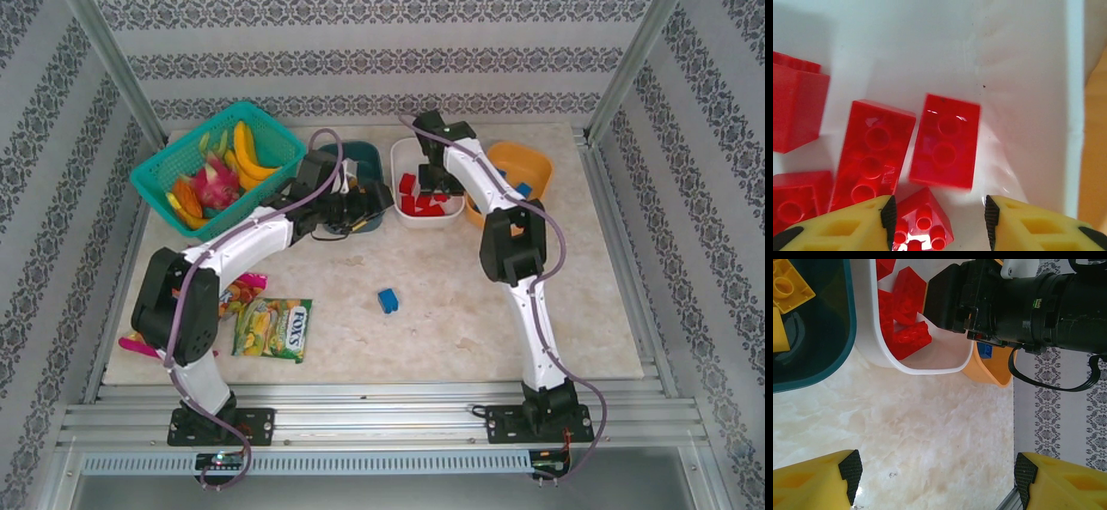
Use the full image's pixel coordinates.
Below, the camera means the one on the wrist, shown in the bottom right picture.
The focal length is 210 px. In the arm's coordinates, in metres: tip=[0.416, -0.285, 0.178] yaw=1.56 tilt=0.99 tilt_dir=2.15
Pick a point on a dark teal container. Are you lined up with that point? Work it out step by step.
Dark teal container: pixel (825, 363)
Going straight down, the gripper lands at: (806, 425)
Offset right in the image ~ -0.009 m (measured parallel to the ground, though from here the point appears right of the landing spot)
Offset up in the image ~ 0.052 m
Image right, in the arm's axes = (cos(yaw), sin(yaw)) = (cos(1.56), sin(1.56)) = (0.011, 1.000)
Image up, in the arm's axes = (-sin(yaw), cos(yaw)) = (-1.000, 0.011)
Move = offset right * image right + offset up * image up = -0.009 * (0.011, 1.000) + 0.052 * (-1.000, 0.011) = (-0.052, -0.008) m
New position = tip + move = (0.416, -0.285) + (-0.052, -0.008) = (0.364, -0.293) m
Length of the move = sqrt((-0.052)**2 + (-0.008)**2) = 0.053 m
Lined up (within 0.02 m)? 0.053 >= 0.02, so no
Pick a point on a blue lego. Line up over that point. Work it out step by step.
Blue lego: pixel (984, 350)
Going straight down, the gripper lands at: (806, 425)
Offset right in the image ~ 0.296 m
Offset up in the image ~ 0.113 m
Image right, in the arm's axes = (cos(yaw), sin(yaw)) = (cos(1.56), sin(1.56)) = (0.011, 1.000)
Image up, in the arm's axes = (-sin(yaw), cos(yaw)) = (-1.000, 0.011)
Move = offset right * image right + offset up * image up = 0.296 * (0.011, 1.000) + 0.113 * (-1.000, 0.011) = (-0.110, 0.297) m
New position = tip + move = (0.416, -0.285) + (-0.110, 0.297) = (0.306, 0.012) m
Length of the move = sqrt((-0.110)**2 + 0.297**2) = 0.317 m
Already lined up (within 0.02 m)? 0.317 >= 0.02, so no
